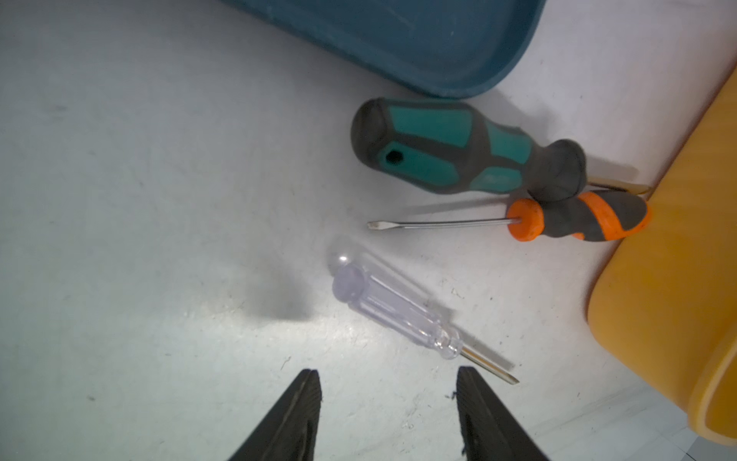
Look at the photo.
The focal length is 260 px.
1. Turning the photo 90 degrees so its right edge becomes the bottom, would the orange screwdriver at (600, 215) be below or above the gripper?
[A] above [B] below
[B] below
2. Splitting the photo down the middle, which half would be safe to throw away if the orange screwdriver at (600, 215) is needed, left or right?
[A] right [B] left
[B] left
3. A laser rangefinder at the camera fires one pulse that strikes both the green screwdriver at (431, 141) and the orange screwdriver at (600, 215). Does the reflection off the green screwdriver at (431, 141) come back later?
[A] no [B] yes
[A] no
